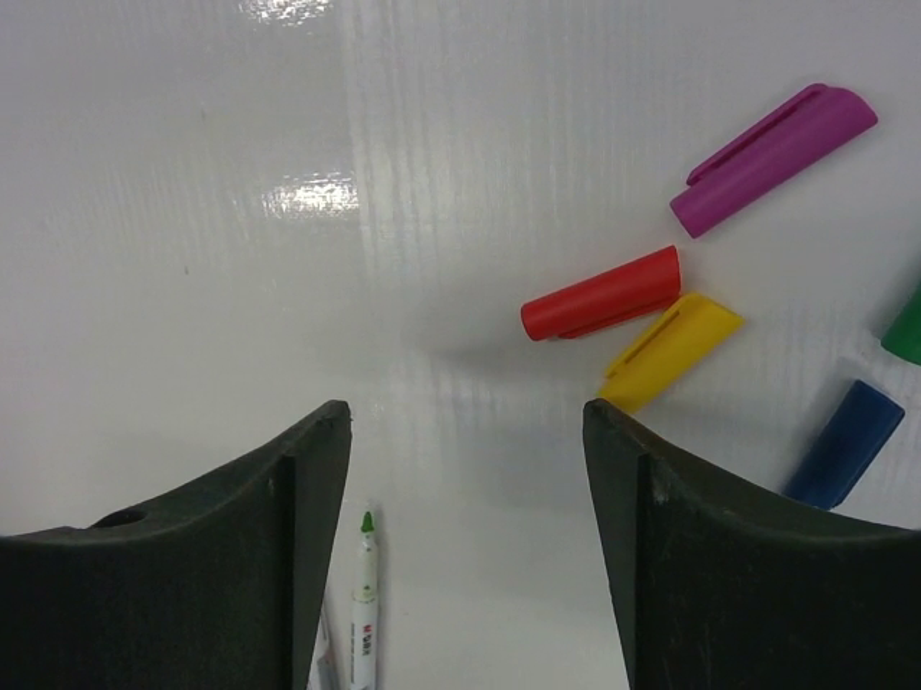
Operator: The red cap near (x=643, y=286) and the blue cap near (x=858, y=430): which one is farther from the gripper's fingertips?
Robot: the blue cap
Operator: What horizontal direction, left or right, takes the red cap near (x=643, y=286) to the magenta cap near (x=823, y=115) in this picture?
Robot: right
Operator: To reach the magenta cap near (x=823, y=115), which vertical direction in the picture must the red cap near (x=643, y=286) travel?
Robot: up
